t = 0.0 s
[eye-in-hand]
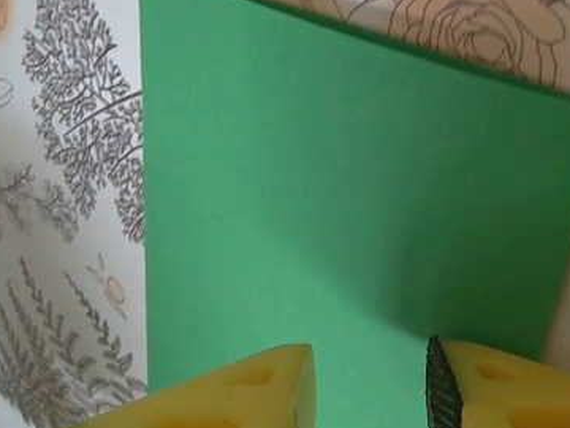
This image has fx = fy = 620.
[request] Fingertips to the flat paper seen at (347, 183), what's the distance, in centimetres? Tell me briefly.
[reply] 2.9 cm from the fingertips.
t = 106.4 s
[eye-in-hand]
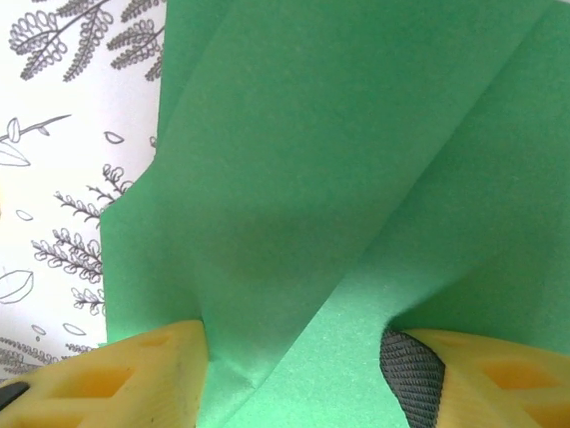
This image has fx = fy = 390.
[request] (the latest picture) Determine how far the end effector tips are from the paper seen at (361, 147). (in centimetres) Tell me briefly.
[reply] 5.0 cm.
